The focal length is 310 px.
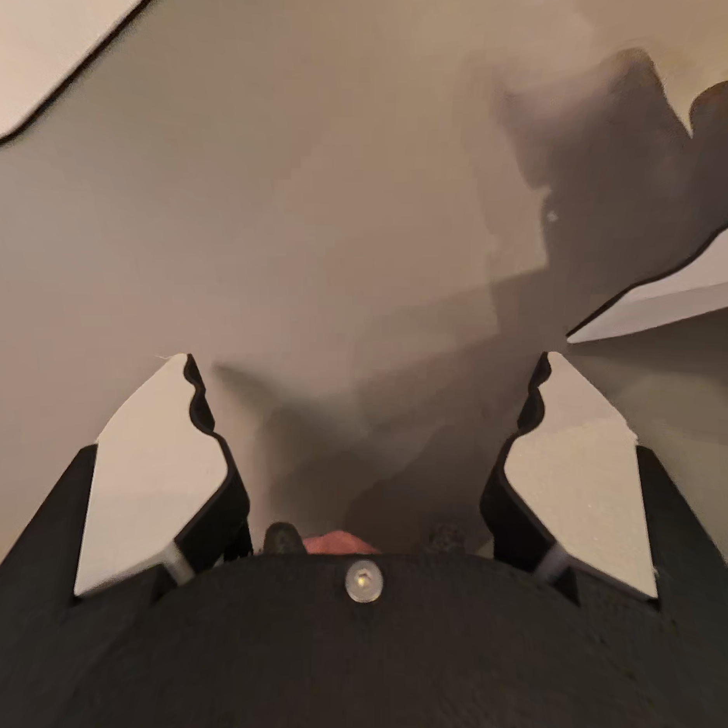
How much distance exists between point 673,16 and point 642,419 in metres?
0.18

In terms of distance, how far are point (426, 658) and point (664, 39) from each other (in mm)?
244

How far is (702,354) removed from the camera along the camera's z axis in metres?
0.13

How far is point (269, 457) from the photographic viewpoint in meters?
0.14

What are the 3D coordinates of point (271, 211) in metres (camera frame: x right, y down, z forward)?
(-0.043, -0.071, 0.146)

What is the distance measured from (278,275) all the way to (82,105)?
0.14 meters

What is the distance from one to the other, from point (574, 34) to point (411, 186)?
10.2 cm

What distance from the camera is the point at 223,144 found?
0.15 metres

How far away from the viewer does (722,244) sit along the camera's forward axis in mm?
85

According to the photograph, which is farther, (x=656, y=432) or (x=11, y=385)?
(x=11, y=385)

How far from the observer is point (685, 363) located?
12.7 centimetres

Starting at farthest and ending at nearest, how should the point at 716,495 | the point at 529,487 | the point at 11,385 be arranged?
the point at 11,385, the point at 716,495, the point at 529,487

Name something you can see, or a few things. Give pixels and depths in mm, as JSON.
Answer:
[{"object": "bare grey table", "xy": [316, 193], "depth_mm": 145}]

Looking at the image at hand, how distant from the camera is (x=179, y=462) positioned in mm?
73

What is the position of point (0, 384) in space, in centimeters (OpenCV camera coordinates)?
(-16.9, 0.9, 14.7)

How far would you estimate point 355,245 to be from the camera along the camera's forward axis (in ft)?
0.46

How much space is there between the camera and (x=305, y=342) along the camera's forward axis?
13.9cm

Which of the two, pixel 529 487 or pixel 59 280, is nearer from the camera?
pixel 529 487
